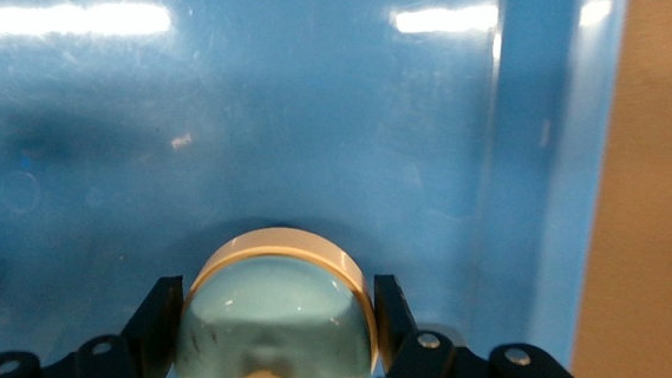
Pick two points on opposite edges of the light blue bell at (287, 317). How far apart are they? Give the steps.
Physical size: about 5.8 cm
Edge pixels: (182, 317), (374, 317)
Size in the image = 374 - 182 = 192 px
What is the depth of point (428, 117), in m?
0.162
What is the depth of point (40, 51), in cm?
16.5
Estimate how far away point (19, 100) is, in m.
0.168
